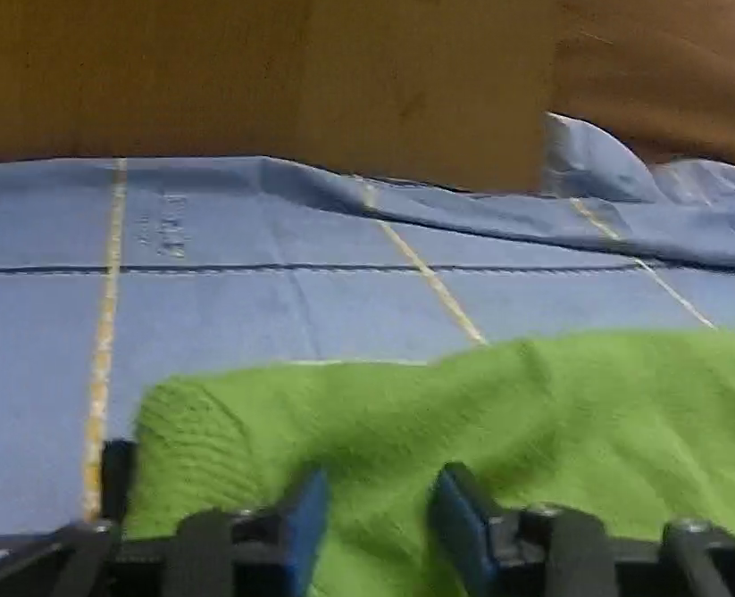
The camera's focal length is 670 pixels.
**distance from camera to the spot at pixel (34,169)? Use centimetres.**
about 35.6 cm

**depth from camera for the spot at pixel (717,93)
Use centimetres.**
about 52.2 cm

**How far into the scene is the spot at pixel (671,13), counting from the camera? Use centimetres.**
about 46.4 cm

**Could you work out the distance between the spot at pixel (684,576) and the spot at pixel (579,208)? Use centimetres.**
about 37.7 cm

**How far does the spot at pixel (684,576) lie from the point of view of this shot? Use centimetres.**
about 7.7 cm

